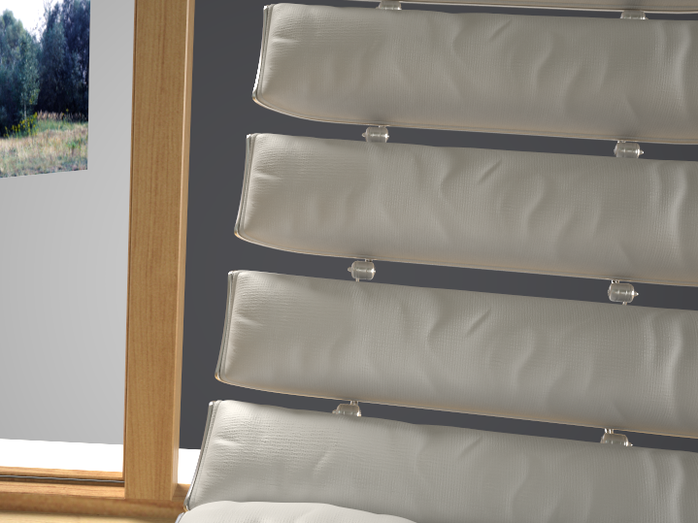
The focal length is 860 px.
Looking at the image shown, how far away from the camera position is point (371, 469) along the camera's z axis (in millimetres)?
822

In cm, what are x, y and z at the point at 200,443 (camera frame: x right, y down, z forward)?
(-25, 31, 147)

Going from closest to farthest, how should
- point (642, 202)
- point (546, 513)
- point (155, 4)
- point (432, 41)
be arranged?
point (546, 513) < point (642, 202) < point (432, 41) < point (155, 4)

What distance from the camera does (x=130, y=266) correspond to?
4.57 ft

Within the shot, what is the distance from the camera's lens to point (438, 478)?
0.82 m

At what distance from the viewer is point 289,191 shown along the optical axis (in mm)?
921

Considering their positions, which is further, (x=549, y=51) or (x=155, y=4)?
(x=155, y=4)

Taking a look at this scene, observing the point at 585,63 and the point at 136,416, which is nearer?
the point at 585,63

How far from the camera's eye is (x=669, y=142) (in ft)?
3.17

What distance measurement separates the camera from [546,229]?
0.89 m

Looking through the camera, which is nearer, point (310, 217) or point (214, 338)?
point (310, 217)

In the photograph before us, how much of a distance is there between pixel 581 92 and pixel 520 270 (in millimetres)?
201

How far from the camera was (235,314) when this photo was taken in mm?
921

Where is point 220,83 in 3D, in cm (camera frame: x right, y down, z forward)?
(-21, -28, 137)

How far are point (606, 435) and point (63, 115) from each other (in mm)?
26991

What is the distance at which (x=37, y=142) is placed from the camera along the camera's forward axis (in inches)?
972

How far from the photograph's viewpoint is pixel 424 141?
1.40m

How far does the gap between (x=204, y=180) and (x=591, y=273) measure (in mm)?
690

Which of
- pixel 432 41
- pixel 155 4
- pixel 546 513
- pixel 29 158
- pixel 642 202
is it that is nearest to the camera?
pixel 546 513

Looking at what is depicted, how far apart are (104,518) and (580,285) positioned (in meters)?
0.89

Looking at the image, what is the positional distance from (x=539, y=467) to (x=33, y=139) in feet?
84.3

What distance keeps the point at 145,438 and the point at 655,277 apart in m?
0.89

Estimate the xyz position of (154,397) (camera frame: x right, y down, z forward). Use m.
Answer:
(-0.32, 0.23, 1.43)
